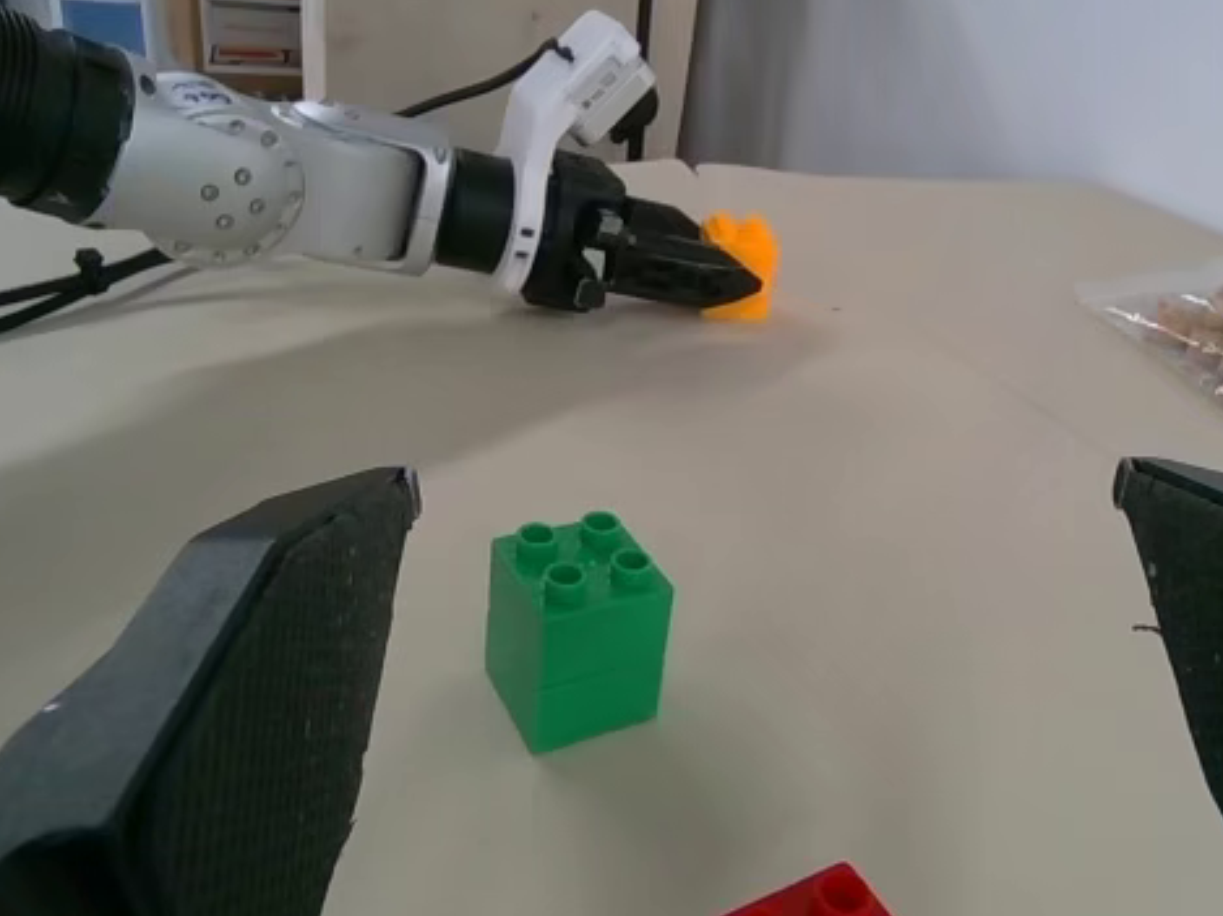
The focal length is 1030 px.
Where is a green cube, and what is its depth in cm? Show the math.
Pixel: (580, 601)
Opposite edges: (572, 742), (585, 518)
Size in pixels = sqrt((585 - 572)^2 + (742 - 518)^2) = 224 px
True size ≈ 5.2 cm
Distance from the camera = focal length * true size / size in pixels = 1030 * 5.2 / 224 = 23.9 cm
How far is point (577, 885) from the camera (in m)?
0.207
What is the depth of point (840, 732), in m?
0.256
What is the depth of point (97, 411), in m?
0.335
